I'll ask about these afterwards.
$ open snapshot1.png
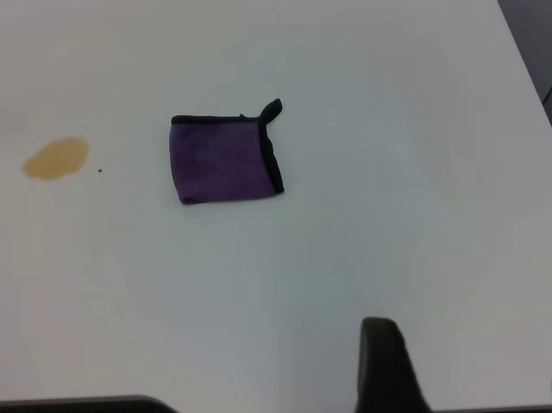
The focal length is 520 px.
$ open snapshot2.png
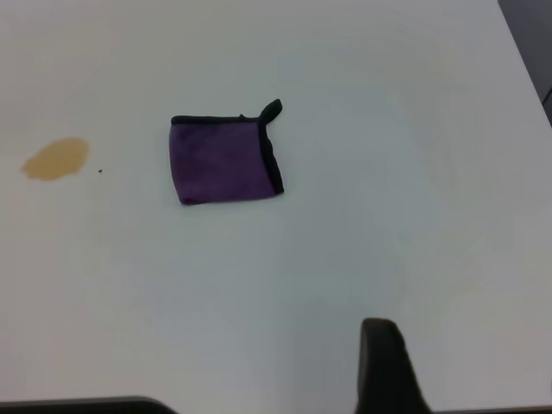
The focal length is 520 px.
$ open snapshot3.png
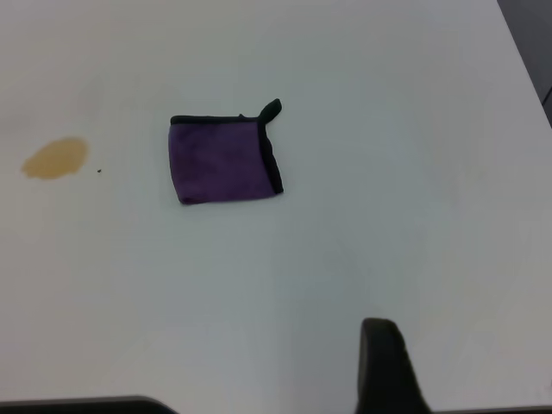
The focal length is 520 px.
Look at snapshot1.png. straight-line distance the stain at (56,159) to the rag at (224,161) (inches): 7.5
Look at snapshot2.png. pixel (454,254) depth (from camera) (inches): 20.8
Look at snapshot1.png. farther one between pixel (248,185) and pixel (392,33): pixel (392,33)
